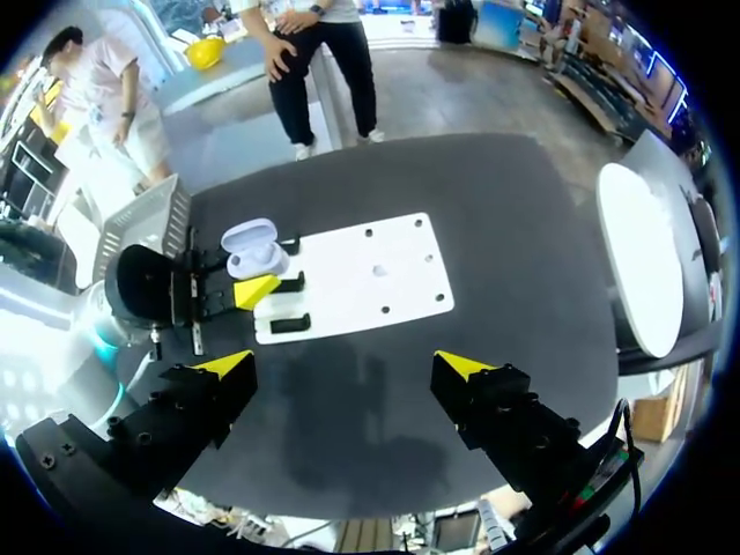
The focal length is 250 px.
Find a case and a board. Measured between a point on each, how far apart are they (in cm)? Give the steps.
Case: pixel (251, 245), depth ≈ 18.9 cm
Board: pixel (399, 290), depth ≈ 34.5 cm
Difference across the image ≈ 15.6 cm
Depth difference = 34.5 - 18.9 = 15.6 cm
Total distance = sqrt(difference across the image^2 + depth difference^2) = sqrt(15.6^2 + 15.6^2) = 22.1 cm
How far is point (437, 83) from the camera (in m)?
1.459
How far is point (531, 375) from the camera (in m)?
0.285
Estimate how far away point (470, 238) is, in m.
0.362
